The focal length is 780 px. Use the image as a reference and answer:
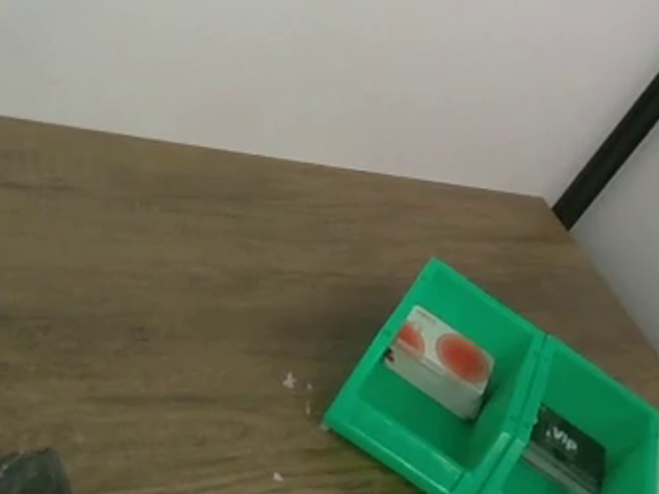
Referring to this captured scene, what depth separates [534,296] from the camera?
85.3cm

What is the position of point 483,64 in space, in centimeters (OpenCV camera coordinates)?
(17.0, -20.2, 84.1)

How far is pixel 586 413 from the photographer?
67.4cm

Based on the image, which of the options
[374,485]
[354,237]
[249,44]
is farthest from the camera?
[354,237]

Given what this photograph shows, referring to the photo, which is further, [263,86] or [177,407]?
[263,86]

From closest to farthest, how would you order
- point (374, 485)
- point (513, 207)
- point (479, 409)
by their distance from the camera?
point (374, 485), point (479, 409), point (513, 207)

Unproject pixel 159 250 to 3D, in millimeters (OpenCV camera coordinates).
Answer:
(-136, 3, 653)

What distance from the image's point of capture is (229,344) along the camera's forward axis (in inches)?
24.07

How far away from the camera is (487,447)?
56.3 centimetres

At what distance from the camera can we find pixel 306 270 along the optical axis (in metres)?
0.716

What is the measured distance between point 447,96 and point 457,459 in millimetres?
415

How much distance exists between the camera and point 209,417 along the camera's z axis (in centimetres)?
55.6

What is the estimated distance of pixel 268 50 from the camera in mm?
739

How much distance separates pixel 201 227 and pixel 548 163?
51.7 centimetres

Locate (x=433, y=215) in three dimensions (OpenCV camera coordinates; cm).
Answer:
(12.0, -3.6, 88.5)

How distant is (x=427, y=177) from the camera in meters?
0.944

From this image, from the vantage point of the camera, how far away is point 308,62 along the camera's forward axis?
0.764 meters

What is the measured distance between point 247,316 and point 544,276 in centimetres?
40.4

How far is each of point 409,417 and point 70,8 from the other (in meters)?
0.431

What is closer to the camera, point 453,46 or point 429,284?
point 429,284

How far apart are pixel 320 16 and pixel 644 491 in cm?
49.9

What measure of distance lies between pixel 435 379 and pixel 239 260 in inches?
7.73

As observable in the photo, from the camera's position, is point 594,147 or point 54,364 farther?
point 594,147
